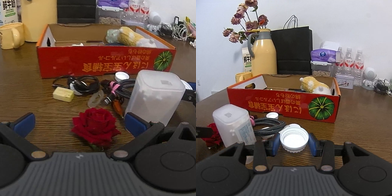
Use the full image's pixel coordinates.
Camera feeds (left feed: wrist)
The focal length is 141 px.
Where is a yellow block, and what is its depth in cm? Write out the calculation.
Pixel: (63, 94)
Edge pixels: (53, 92), (73, 97)
Size in pixels = √((73 - 53)² + (97 - 92)²) = 21 px
Physical size ≈ 3.6 cm
Depth = focal length · physical size / size in pixels = 141 · 3.6 / 21 = 24.2 cm
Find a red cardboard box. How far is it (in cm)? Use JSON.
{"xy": [105, 64], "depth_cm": 28.3}
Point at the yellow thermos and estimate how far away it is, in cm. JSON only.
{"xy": [39, 6], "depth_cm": 41.6}
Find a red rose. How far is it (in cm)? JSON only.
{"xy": [96, 126], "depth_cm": 15.1}
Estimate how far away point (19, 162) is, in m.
0.05
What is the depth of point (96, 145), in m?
0.15
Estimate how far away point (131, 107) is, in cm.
16.7
